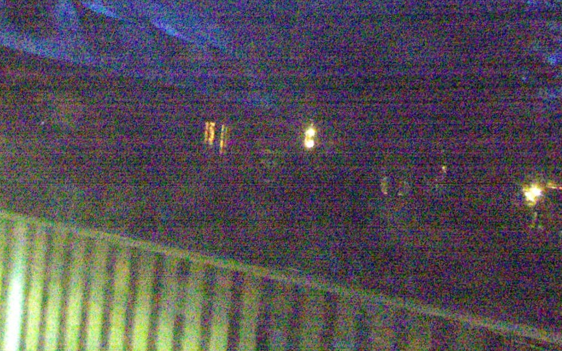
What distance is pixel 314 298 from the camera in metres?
25.4

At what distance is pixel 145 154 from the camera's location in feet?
38.1

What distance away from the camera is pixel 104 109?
11.7m

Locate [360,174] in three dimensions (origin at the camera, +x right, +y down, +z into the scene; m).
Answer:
(2.96, -0.07, 25.66)

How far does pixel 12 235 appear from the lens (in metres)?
11.9

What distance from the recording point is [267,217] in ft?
56.2

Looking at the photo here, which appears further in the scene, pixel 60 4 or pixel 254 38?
pixel 60 4

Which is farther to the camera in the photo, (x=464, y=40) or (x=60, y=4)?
(x=60, y=4)

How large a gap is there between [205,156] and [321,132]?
7.80 m

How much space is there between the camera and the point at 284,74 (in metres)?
22.8

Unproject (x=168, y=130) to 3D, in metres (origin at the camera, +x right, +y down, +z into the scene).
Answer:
(-2.07, -0.79, 11.60)

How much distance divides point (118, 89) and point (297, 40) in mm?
13447

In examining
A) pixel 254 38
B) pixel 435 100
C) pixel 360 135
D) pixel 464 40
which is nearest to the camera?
pixel 435 100

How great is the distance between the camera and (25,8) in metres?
13.0

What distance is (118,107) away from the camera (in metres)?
11.0

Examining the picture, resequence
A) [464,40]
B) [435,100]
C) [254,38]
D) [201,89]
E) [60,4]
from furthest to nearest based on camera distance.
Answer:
[60,4]
[254,38]
[201,89]
[464,40]
[435,100]

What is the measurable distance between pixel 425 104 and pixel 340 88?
555 inches

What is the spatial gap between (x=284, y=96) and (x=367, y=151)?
15.7ft

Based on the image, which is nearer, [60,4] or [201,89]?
[201,89]

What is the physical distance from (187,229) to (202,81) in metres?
4.85

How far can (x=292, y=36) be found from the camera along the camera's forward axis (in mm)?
23353

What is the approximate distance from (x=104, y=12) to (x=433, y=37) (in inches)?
641

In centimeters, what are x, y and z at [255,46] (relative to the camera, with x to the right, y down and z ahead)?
(-95, -440, 2267)
